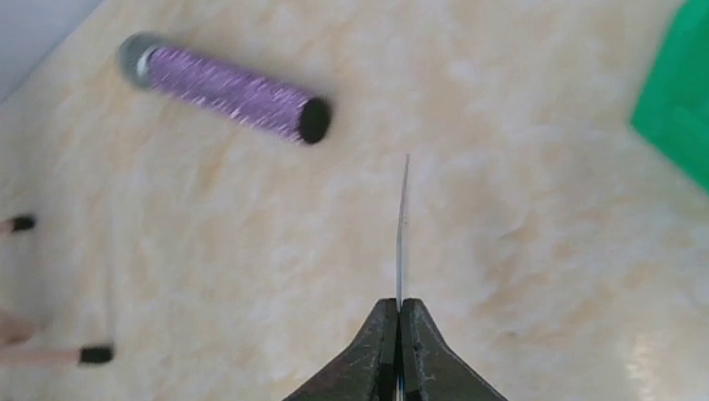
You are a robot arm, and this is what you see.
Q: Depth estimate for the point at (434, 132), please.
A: about 0.362m
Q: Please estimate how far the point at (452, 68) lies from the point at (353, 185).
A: about 0.105m
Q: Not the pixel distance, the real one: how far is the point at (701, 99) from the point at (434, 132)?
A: about 0.156m
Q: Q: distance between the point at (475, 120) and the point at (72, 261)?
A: about 0.490m
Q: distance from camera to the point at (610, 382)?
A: about 0.275m
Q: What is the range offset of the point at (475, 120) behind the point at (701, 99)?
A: about 0.089m
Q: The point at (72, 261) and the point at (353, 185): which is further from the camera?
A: the point at (72, 261)
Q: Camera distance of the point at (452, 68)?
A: about 0.359m
